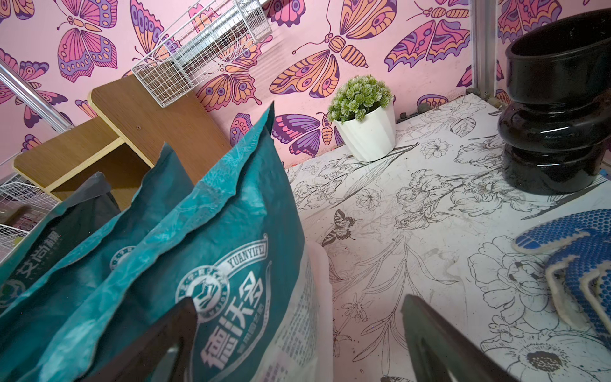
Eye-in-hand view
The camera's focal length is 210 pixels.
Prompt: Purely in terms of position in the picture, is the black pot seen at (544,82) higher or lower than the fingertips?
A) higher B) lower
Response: A) higher

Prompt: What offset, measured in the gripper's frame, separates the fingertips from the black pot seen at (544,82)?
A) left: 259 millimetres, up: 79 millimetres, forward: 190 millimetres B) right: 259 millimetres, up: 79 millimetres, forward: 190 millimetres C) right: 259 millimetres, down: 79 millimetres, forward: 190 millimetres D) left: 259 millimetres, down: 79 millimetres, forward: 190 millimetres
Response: B) right: 259 millimetres, up: 79 millimetres, forward: 190 millimetres

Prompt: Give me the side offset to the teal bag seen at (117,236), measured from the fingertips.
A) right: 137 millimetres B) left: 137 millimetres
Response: B) left: 137 millimetres

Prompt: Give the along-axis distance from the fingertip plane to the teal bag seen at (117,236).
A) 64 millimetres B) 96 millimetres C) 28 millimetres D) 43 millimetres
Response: A) 64 millimetres

